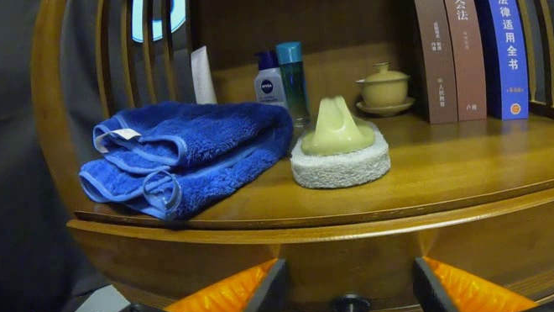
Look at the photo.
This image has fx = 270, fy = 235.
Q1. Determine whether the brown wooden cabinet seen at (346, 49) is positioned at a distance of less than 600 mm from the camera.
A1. yep

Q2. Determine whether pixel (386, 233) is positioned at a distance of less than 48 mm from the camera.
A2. nope

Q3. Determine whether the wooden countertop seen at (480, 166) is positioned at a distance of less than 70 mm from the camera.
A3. nope

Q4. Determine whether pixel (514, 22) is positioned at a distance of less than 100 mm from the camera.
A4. nope

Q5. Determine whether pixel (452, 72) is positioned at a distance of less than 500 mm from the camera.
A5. yep

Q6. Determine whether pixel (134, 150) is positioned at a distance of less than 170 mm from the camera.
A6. nope

